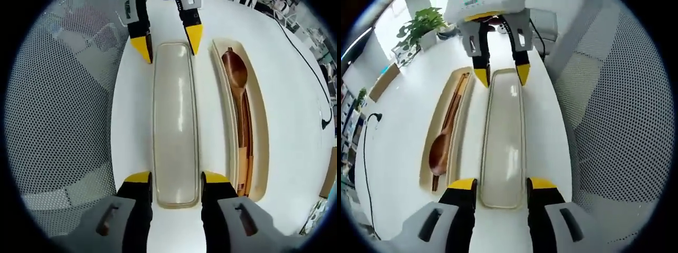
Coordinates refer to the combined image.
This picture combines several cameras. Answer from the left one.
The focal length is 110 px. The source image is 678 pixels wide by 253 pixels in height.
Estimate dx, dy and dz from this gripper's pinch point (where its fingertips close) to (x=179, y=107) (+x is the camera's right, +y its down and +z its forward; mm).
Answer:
(-4, -74, 0)

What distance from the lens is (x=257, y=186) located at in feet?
0.324

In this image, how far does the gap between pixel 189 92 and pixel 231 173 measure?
0.363ft

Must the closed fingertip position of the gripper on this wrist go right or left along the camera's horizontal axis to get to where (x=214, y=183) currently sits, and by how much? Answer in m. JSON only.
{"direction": "right", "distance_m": 0.022}

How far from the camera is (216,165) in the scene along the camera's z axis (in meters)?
0.120

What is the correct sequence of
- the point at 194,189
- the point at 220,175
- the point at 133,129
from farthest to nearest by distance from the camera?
the point at 133,129 > the point at 194,189 > the point at 220,175

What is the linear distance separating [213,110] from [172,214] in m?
0.149

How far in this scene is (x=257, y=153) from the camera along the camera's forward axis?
10.9cm

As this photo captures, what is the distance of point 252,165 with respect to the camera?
0.106m

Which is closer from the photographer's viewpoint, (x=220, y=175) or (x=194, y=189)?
(x=220, y=175)

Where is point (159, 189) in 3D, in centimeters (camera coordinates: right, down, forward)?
(-1.6, 7.7, 11.5)

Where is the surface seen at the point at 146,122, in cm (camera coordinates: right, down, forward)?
(-3.3, -0.1, 13.5)

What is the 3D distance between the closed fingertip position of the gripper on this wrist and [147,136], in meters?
0.059

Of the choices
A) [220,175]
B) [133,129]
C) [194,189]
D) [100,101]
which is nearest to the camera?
[220,175]

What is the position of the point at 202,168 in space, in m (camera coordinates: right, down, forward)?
(0.035, 0.052, 0.120)

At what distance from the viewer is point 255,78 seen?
11.0 centimetres

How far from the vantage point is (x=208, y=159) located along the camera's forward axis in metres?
0.122

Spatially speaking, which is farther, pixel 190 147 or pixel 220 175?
pixel 190 147

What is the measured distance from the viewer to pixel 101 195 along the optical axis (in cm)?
12.3

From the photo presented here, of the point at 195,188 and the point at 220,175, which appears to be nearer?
the point at 220,175

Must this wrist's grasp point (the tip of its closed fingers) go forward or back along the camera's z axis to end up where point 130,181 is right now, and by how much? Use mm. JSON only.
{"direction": "back", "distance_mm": 47}

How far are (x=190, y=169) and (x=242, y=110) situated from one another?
9.4 centimetres

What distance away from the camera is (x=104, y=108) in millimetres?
165

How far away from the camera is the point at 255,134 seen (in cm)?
11.5

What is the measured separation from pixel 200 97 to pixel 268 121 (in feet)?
0.376

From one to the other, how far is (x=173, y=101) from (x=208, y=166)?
0.087m

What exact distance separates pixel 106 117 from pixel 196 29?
0.618 ft
